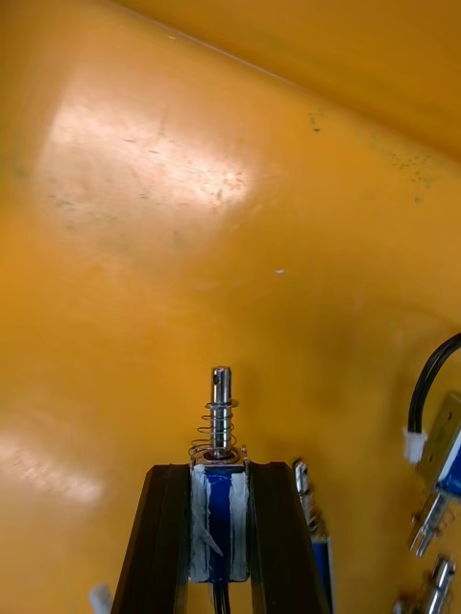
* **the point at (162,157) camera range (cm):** 12.0
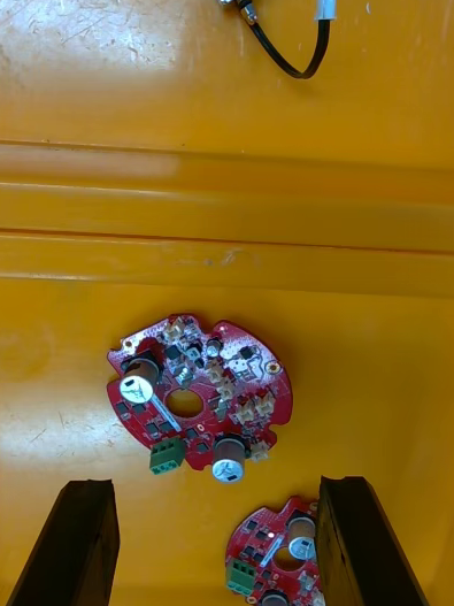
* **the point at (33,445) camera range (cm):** 24.5
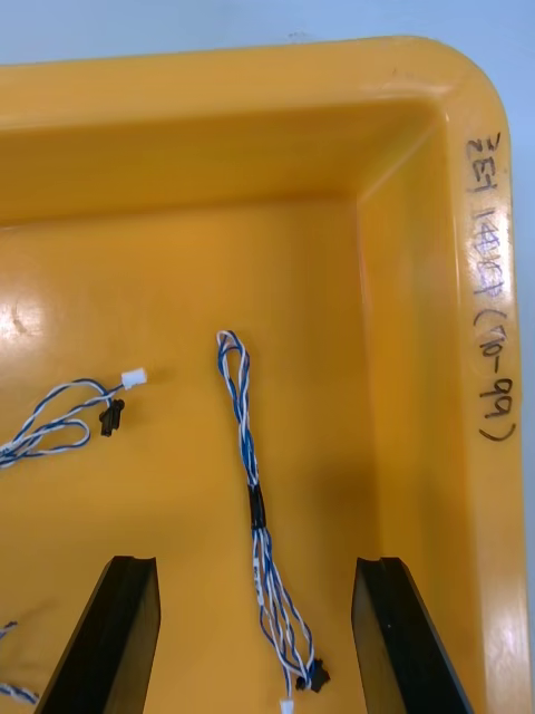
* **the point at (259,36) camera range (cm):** 17.1
